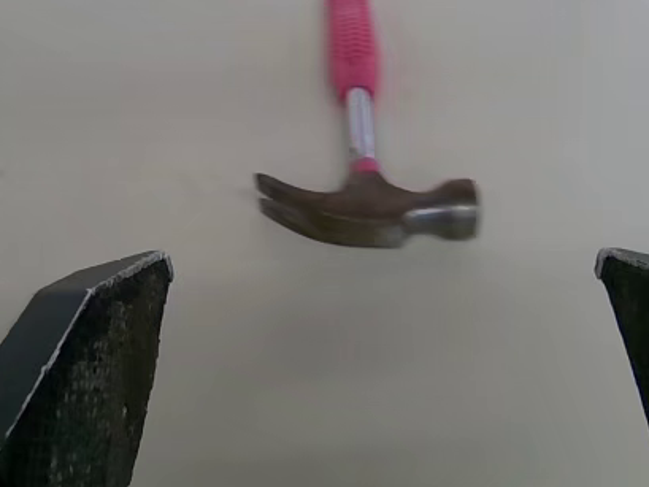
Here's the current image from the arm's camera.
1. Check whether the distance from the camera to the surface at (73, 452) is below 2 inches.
No.
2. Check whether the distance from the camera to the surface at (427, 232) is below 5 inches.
No.
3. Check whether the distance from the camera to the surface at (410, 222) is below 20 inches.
Yes.
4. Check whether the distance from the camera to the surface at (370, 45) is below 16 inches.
Yes.
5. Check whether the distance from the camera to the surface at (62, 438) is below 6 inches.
Yes.
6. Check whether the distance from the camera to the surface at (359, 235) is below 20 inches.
Yes.
